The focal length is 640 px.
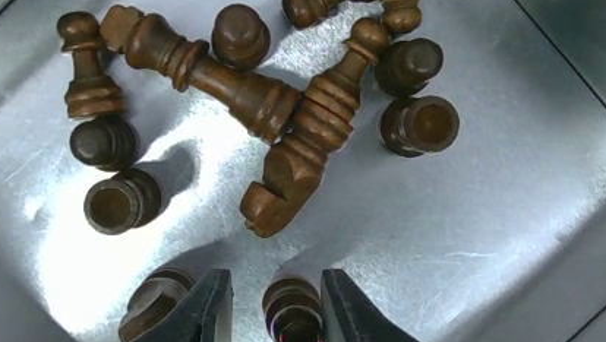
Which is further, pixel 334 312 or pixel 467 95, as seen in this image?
pixel 467 95

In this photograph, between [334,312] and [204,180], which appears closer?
[334,312]

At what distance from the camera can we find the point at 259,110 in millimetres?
165

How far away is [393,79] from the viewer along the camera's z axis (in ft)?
0.548

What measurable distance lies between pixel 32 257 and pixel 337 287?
9.9cm

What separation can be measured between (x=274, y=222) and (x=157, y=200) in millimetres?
33

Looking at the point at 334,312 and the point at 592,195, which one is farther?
the point at 592,195

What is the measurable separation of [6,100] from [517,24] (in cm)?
14.6

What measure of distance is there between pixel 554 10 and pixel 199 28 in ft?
0.312

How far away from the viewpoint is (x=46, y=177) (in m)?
0.178

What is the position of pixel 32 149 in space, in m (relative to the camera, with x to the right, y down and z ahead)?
(-0.077, -0.006, 0.178)

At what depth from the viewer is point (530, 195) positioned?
0.187m

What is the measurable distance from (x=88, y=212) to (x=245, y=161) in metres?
0.049

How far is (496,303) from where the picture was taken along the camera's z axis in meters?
0.187

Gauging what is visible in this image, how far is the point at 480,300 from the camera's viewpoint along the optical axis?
187 millimetres

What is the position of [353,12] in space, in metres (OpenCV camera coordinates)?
(0.014, -0.044, 0.181)

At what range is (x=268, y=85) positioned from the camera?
0.547ft

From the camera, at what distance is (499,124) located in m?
0.186

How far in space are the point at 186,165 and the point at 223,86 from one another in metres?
0.028

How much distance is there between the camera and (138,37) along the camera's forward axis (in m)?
0.164

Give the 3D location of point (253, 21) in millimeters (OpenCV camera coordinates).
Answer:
(-12, -36, 157)
